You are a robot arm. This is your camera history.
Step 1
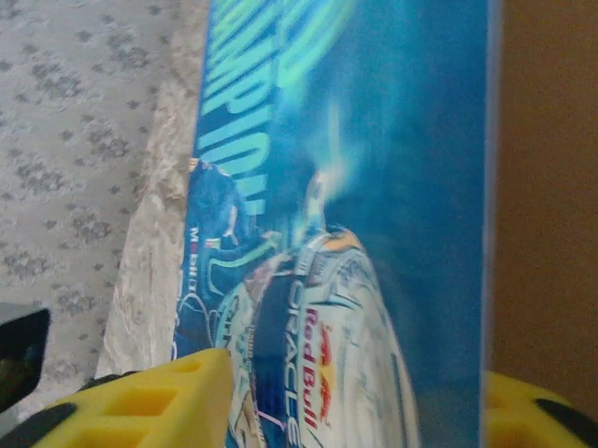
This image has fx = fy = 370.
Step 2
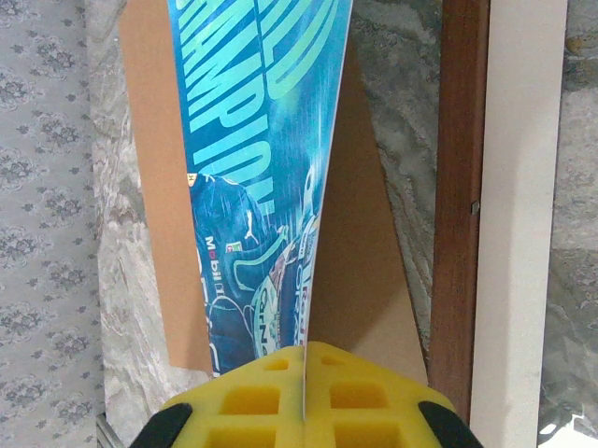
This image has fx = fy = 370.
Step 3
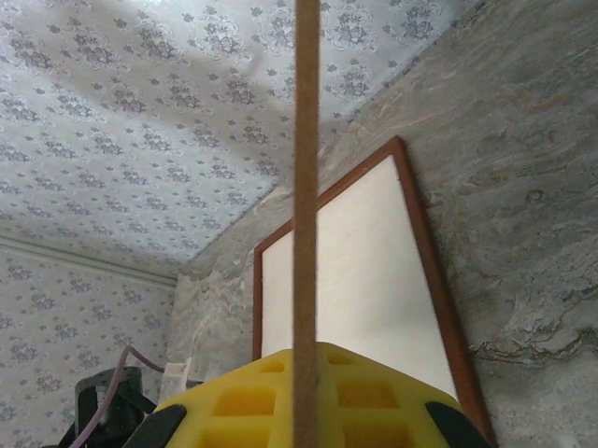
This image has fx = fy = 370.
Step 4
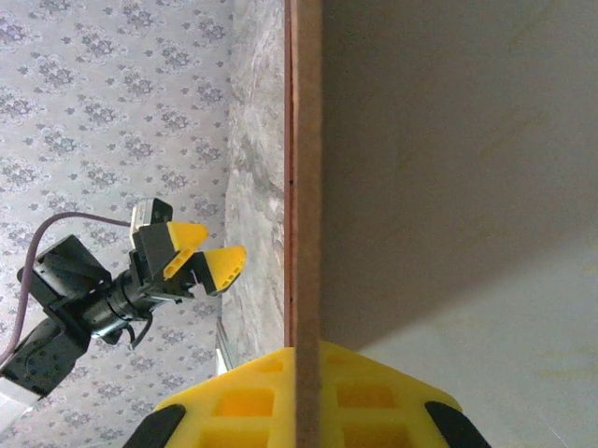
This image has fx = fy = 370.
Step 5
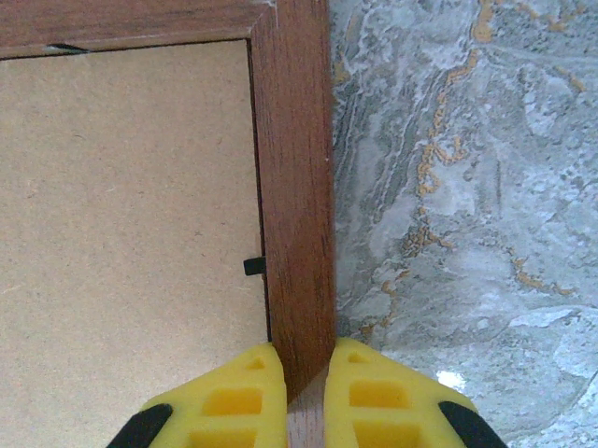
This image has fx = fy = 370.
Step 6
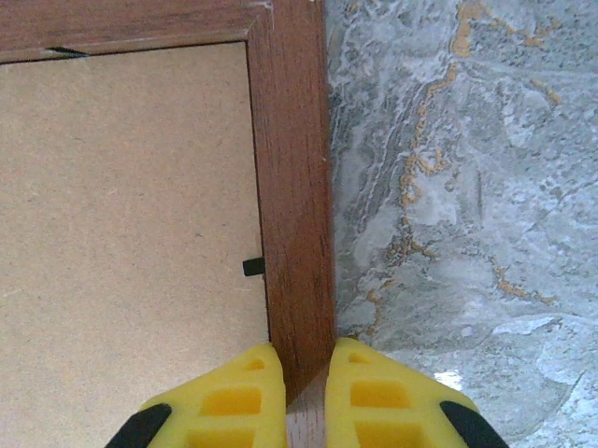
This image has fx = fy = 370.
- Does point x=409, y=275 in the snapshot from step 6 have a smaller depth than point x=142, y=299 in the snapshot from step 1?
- yes
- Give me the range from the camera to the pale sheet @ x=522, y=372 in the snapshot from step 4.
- 0.14 metres
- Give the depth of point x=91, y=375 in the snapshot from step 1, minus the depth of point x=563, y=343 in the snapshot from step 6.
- 0.47 metres
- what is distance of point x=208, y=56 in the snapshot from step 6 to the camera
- 0.09 metres
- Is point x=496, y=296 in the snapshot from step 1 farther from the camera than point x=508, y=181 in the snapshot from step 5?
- yes
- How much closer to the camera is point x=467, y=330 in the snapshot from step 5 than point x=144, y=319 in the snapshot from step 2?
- 0.34 metres
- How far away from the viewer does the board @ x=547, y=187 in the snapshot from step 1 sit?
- 0.10 metres
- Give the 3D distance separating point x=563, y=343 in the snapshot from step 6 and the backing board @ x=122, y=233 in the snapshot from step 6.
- 0.12 metres
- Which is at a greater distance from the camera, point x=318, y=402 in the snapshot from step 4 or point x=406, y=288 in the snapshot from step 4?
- point x=406, y=288 in the snapshot from step 4
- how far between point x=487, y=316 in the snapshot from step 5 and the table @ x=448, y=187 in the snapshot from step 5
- 0.04 metres
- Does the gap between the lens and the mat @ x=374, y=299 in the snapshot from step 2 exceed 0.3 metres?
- no
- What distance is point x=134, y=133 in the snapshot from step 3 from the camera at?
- 0.61 metres
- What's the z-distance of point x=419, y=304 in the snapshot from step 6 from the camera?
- 0.10 metres
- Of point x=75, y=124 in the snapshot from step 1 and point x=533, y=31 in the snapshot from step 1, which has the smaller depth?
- point x=533, y=31 in the snapshot from step 1
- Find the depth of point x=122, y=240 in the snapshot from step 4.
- 0.71 metres
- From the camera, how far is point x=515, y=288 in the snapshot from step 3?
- 0.31 metres
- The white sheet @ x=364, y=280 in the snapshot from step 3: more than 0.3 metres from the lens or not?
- yes
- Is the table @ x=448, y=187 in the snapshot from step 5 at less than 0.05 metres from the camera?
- no
